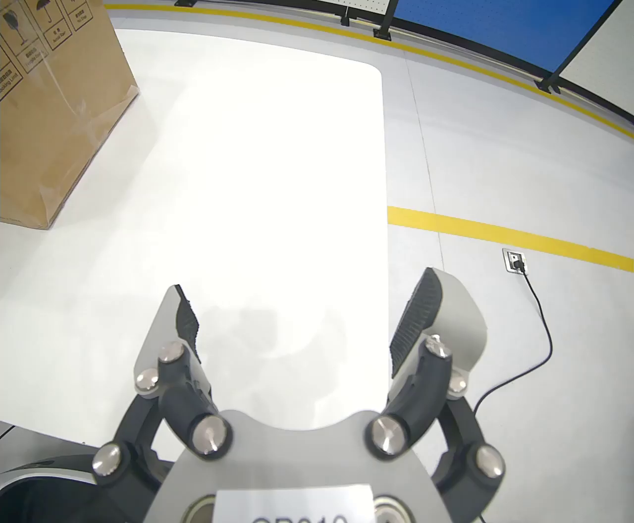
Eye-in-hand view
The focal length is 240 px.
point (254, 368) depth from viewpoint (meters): 0.211
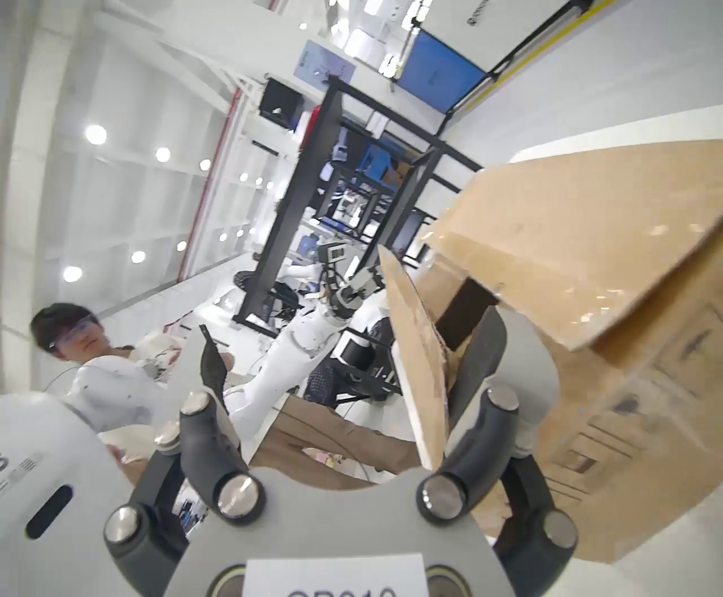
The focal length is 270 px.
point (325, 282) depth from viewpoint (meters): 0.550
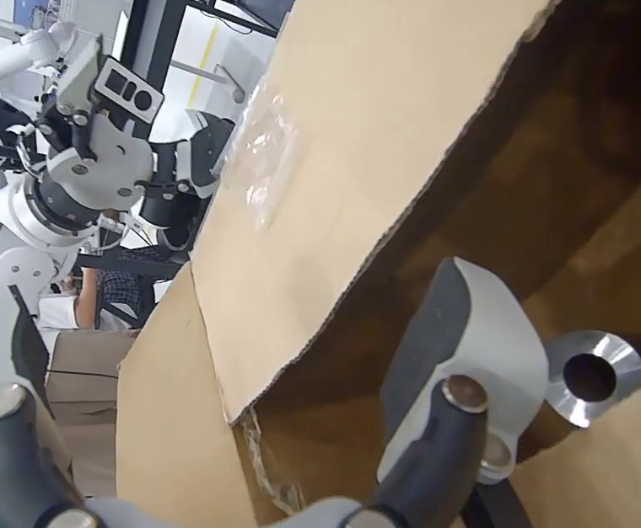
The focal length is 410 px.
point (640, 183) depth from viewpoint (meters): 0.215
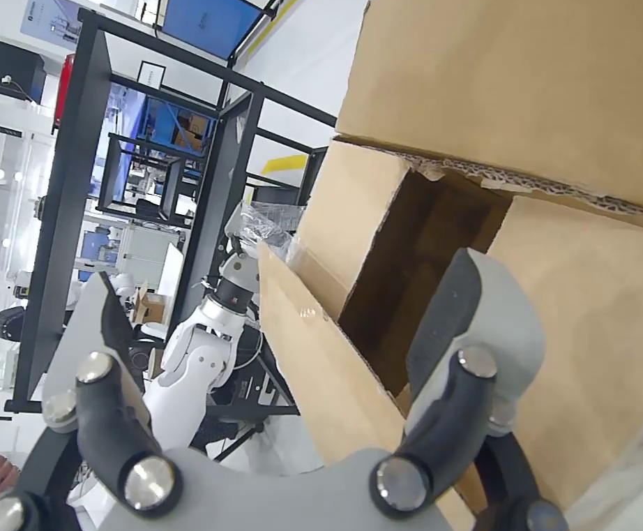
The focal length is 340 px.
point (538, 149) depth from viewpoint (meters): 0.165
